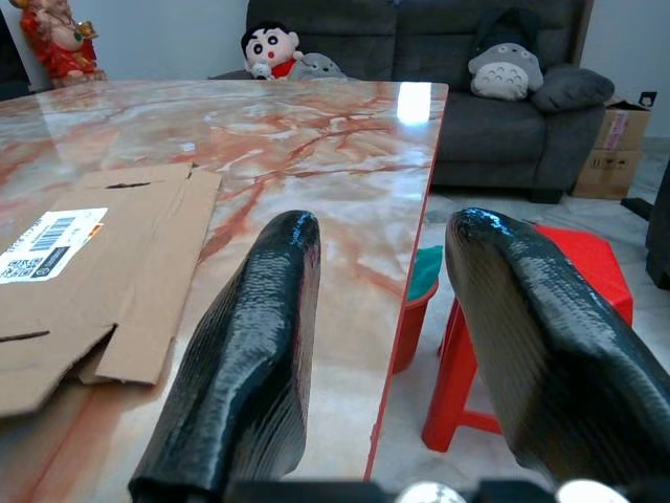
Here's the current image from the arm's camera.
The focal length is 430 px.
distance camera the spot at (57, 287)
I need it in cm. Number only. -> 25.4
Tell which is farther away: the spot at (526, 255) or the spot at (336, 299). -> spot at (336, 299)
What's farther from the viewpoint: the spot at (210, 96) or the spot at (105, 180)? -> spot at (210, 96)
